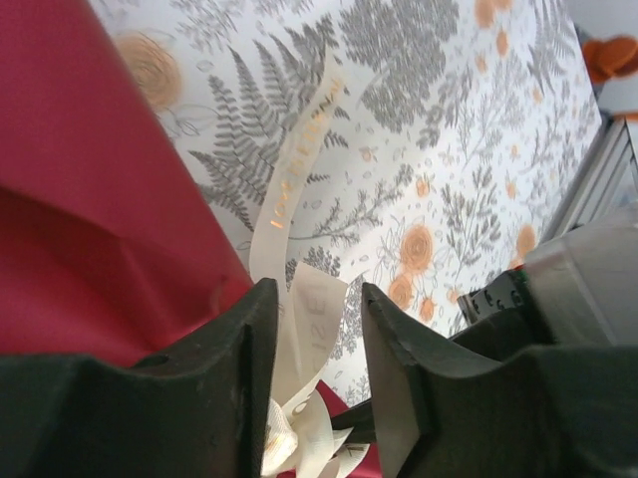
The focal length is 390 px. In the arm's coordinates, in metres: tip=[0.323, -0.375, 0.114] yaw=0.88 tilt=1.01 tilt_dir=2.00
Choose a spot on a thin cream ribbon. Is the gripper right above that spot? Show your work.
Thin cream ribbon: at (302, 442)
Spot straight below the gripper: (318, 288)
Offset right in the picture: about 0.001 m
Offset up in the picture: about -0.065 m
Picture right, in the arm's axes = (cos(yaw), sin(yaw)) = (cos(0.88), sin(0.88)) = (0.637, 0.771)
Picture up, in the arm's axes = (-sin(yaw), cos(yaw)) = (-0.771, 0.637)
Move = offset right * picture right + offset up * picture up = 0.001 * (0.637, 0.771) + (-0.065) * (-0.771, 0.637) = (0.051, -0.041) m
Goal = tip + move = (0.323, -0.375) + (0.051, -0.041) = (0.374, -0.416) m
Distance to move = sqrt(0.051^2 + (-0.041)^2) = 0.065 m
Lined up (within 0.02 m)? 0.065 >= 0.02, so no
